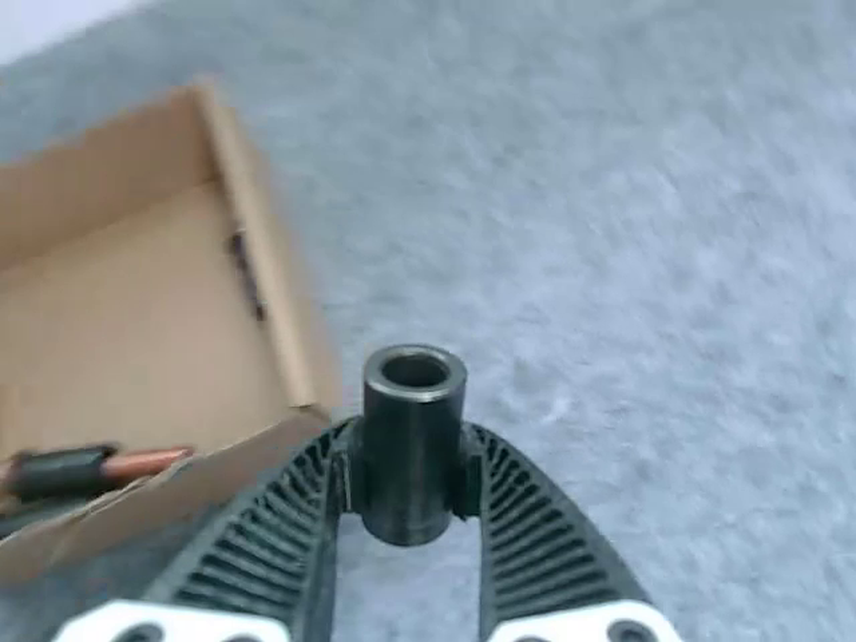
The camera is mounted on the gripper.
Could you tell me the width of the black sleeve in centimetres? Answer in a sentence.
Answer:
Edge to edge, the black sleeve spans 2.0 cm.
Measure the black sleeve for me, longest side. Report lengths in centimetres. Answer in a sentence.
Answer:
In real life, the black sleeve is about 3.8 cm long.
